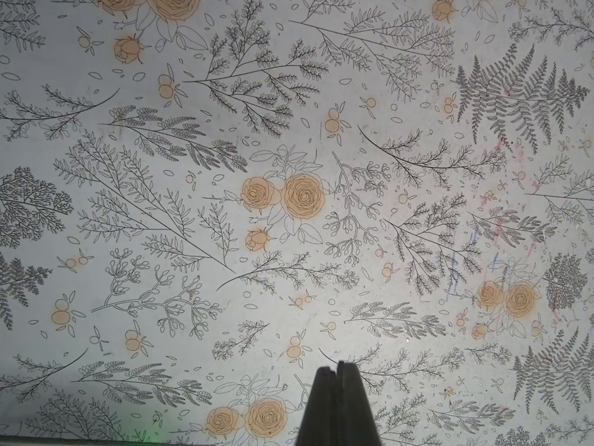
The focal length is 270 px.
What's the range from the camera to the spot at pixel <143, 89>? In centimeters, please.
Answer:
approximately 23.9 centimeters
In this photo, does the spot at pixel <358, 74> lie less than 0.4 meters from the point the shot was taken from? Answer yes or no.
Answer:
yes
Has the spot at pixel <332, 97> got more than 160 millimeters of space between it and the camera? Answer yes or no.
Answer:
yes
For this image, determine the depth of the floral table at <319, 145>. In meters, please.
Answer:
approximately 0.249 meters
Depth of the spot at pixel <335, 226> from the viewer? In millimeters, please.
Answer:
approximately 257 millimeters
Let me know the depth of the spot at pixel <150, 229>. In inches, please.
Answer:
approximately 9.9 inches
